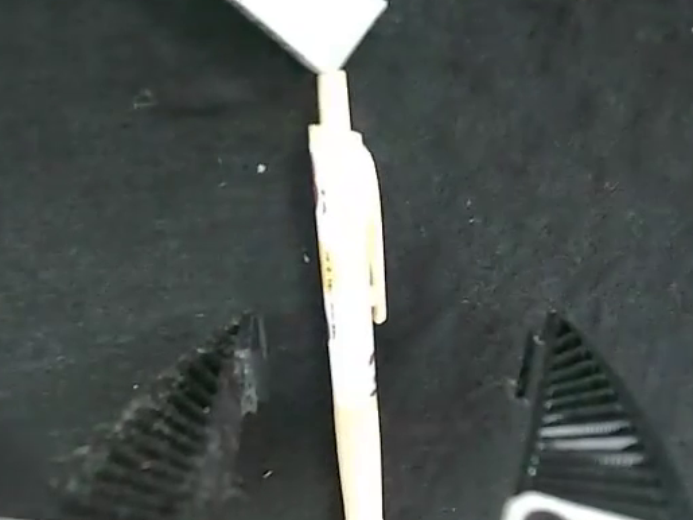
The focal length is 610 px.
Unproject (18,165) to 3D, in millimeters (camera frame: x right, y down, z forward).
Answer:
(-64, -18, 116)

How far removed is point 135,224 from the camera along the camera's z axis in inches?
4.98

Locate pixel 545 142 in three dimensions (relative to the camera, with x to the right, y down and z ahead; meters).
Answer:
(0.047, -0.028, 0.146)

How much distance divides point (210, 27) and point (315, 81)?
0.023 meters

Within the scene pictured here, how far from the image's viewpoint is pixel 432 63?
0.130 meters

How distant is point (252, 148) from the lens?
0.127 m

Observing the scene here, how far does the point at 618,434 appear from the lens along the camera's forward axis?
9.6 cm

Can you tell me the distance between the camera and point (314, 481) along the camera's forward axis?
168 millimetres

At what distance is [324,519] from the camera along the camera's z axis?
175 mm

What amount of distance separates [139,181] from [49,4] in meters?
0.035

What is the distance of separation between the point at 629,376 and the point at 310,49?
138mm

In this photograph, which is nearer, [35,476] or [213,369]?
[213,369]

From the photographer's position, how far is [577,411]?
0.100 m

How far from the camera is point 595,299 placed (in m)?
0.169

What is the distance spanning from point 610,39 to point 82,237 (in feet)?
0.404

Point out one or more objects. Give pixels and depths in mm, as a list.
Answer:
- pen [347, 328]: 137 mm
